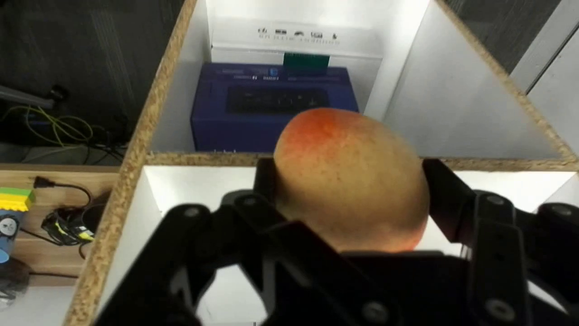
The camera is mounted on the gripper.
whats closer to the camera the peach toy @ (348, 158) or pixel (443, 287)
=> Pixel (443, 287).
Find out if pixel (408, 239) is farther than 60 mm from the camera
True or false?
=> True.
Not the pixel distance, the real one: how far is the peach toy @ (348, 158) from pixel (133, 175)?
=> 12.7 cm.
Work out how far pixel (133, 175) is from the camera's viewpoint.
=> 19.1 cm.
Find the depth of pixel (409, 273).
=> 8.7 cm.
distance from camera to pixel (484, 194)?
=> 12.6 cm.
